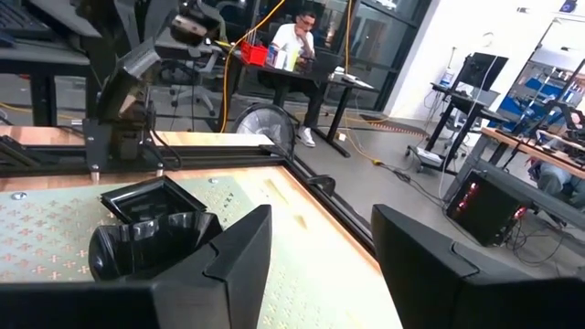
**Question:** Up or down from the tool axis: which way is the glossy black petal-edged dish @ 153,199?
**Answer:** down

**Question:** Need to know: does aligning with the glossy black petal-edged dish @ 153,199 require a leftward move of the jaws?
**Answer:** yes

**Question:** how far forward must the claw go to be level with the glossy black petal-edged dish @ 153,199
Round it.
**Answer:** ~0.14 metres

